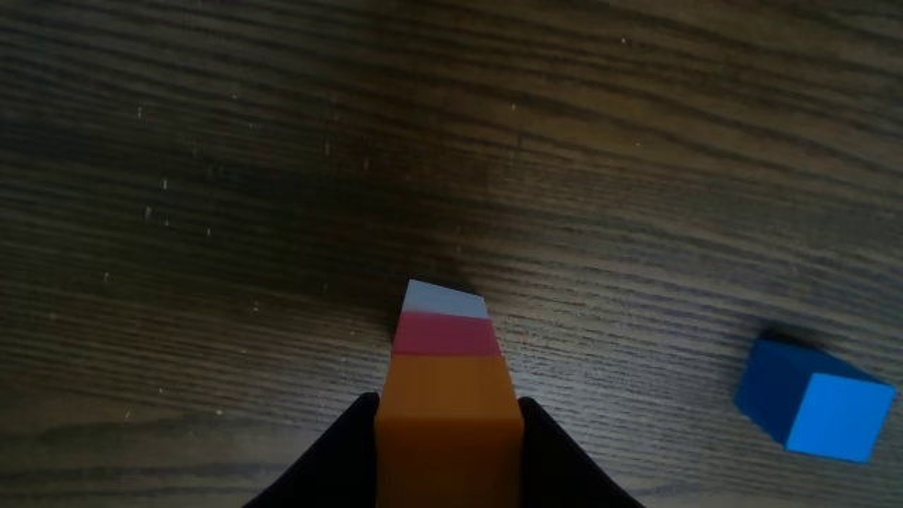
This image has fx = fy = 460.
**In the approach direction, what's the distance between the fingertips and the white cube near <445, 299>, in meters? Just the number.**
0.05

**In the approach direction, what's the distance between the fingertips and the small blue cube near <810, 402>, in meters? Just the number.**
0.04

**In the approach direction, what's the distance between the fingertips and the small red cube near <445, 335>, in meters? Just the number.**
0.02

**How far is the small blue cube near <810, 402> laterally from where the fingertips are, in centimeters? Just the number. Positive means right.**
+11

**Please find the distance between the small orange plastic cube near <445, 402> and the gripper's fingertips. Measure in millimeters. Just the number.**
17

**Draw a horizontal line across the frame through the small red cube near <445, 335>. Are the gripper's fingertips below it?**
yes

